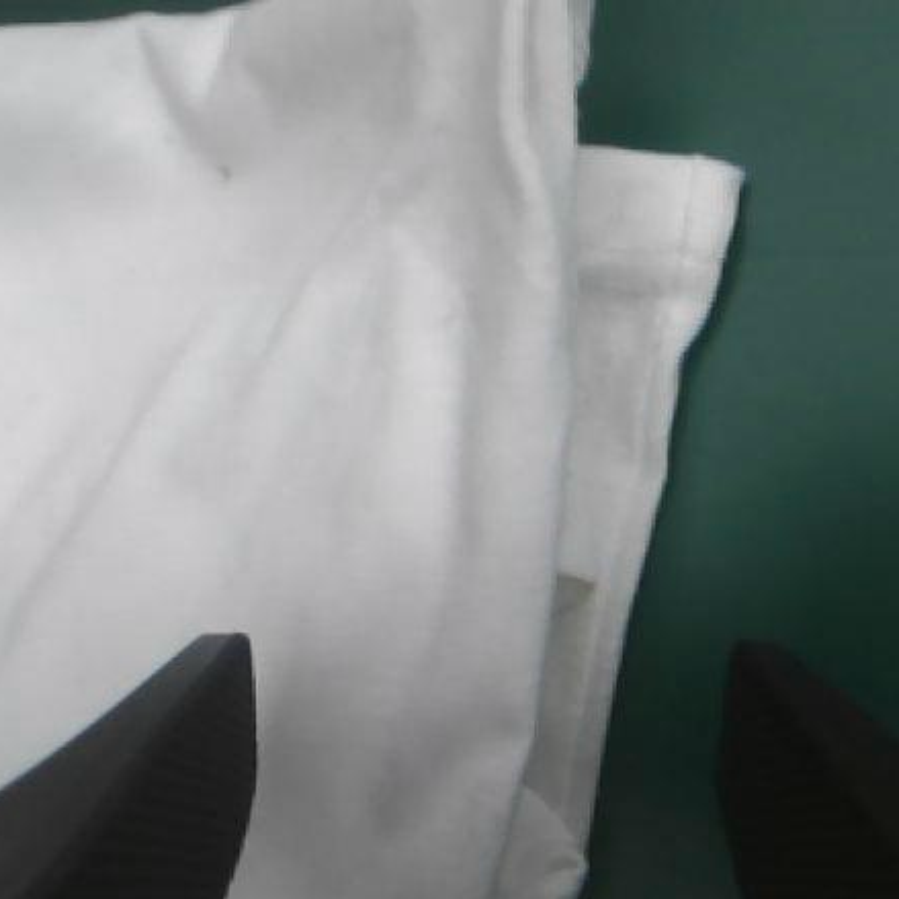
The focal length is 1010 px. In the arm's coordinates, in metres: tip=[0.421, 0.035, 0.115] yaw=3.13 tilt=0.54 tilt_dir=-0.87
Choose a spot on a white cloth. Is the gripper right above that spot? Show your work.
White cloth: pixel (199, 297)
Going straight down, the gripper lands at: (536, 682)
Offset right in the picture ≈ -0.069 m
Offset up in the picture ≈ 0.060 m
Picture right, in the arm's axes = (cos(yaw), sin(yaw)) = (cos(3.13), sin(3.13)) = (-1.000, 0.012)
Picture up, in the arm's axes = (-sin(yaw), cos(yaw)) = (-0.012, -1.000)
Move = offset right · picture right + offset up · picture up = -0.069 · (-1.000, 0.012) + 0.060 · (-0.012, -1.000) = (0.068, -0.061) m
Target = tip + move = (0.421, 0.035) + (0.068, -0.061) = (0.489, -0.026) m
Length of the move = √(0.068² + (-0.061)²) = 0.091 m
Lined up (within 0.02 m)? 0.091 ≥ 0.02, so no
